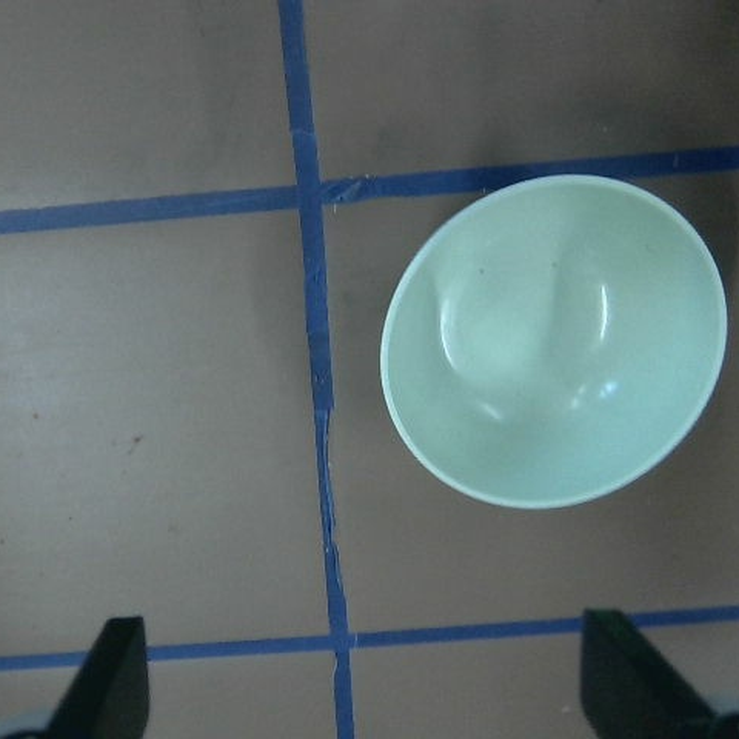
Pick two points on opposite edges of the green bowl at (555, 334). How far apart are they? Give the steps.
Actual size ~ 13.5 cm
Opposite edges: (382, 341), (724, 341)
Apparent size = 724 - 382 = 342 px
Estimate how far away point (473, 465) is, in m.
0.31
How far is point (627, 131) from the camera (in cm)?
30.7
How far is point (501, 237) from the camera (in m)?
0.31
